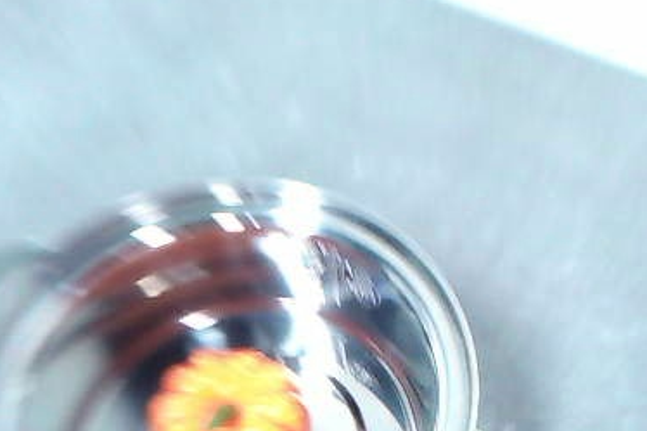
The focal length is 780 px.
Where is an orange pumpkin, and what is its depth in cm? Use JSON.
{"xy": [227, 412], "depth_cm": 37.8}
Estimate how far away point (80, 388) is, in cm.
41.7
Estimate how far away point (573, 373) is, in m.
0.52
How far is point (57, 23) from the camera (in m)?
0.67
